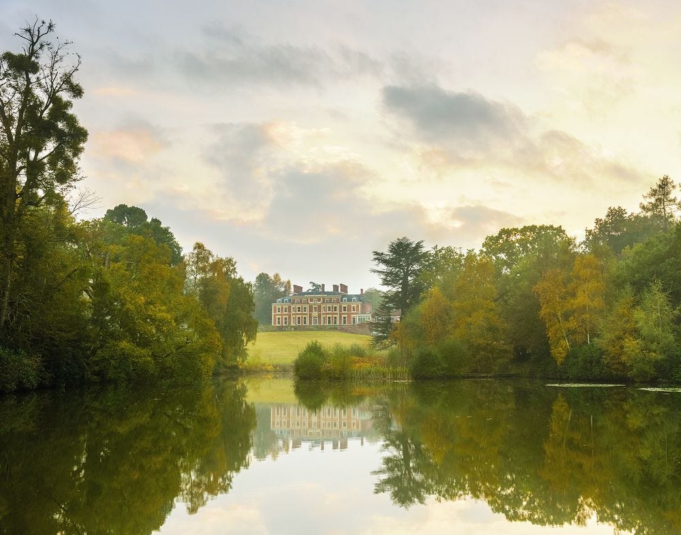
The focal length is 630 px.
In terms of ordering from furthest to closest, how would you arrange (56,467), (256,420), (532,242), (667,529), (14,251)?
(532,242) > (14,251) > (256,420) > (56,467) > (667,529)

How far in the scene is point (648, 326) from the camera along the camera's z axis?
36188 millimetres

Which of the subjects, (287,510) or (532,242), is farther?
(532,242)

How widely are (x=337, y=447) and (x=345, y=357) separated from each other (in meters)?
29.4

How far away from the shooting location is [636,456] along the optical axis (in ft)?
39.3

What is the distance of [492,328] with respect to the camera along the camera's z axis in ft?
157

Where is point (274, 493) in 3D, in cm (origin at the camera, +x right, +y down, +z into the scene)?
(-96, 328, 915)

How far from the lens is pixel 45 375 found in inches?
1146

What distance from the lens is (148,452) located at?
12.2 m

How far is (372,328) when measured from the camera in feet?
228

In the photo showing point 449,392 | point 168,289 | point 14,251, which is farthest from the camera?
point 168,289

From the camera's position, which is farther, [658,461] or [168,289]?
[168,289]

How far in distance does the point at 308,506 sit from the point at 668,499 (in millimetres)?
4866

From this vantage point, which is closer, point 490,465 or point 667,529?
point 667,529

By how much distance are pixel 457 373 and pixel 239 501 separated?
3906 centimetres

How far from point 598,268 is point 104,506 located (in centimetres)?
4135

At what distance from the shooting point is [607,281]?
42969mm

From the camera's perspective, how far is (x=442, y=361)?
146 feet

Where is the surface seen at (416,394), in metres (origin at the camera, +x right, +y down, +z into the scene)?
(3.65, 6.08, 30.23)

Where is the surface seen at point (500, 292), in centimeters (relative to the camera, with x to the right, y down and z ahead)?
(1393, 213, 5469)

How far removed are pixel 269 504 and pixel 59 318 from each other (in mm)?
24175

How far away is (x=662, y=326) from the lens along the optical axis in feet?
120

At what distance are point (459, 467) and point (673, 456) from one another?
13.9 feet
